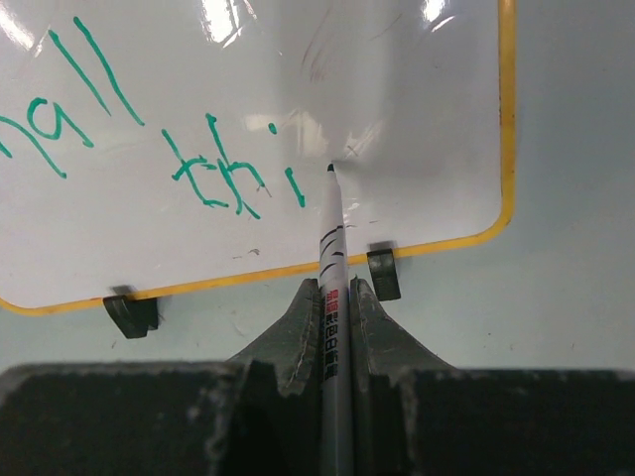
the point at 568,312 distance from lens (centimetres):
21.5
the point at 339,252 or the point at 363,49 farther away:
point at 363,49
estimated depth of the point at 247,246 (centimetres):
22.9
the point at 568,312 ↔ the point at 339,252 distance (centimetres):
14.8
